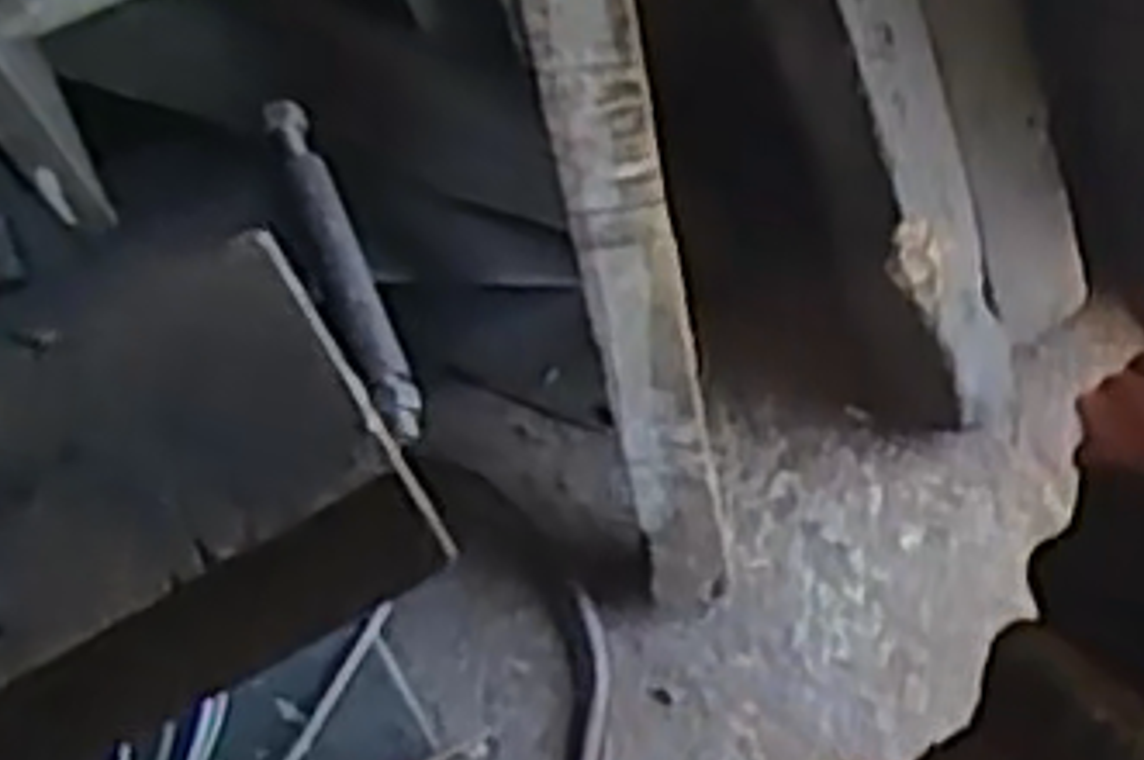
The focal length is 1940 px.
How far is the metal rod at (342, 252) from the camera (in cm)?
98.9
